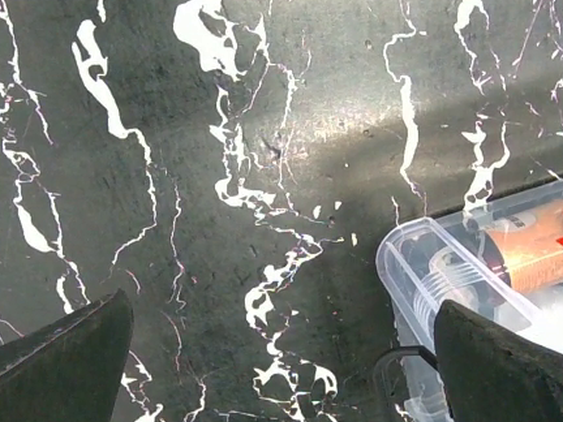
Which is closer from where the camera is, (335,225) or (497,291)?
(497,291)

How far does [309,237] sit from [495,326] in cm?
16.9

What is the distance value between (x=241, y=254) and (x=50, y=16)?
14.4 cm

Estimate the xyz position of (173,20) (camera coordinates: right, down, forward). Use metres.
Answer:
(-0.047, -0.084, 0.230)

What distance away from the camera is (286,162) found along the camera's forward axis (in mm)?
264

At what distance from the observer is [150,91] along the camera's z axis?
0.240m

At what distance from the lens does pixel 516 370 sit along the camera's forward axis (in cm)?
9.4

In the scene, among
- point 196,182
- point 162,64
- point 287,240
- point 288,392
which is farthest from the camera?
point 288,392

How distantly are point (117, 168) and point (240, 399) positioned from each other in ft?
0.543

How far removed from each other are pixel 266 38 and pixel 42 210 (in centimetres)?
13.7

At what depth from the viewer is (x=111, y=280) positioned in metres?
0.273

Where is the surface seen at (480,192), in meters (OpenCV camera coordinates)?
(0.113, -0.011, 0.290)

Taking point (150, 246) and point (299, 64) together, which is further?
point (150, 246)

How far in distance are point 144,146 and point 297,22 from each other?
92 millimetres

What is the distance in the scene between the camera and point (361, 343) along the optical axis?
318 mm

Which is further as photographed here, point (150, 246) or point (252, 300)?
point (252, 300)

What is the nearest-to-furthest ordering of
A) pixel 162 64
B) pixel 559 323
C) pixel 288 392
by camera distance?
pixel 559 323 → pixel 162 64 → pixel 288 392

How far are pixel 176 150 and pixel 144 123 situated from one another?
0.020 meters

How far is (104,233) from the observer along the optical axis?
0.863 ft

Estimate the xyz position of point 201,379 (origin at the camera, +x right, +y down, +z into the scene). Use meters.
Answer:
(-0.049, 0.104, 0.309)

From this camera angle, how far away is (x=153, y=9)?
8.94 inches

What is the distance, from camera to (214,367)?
30.7cm

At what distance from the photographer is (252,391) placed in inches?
12.57
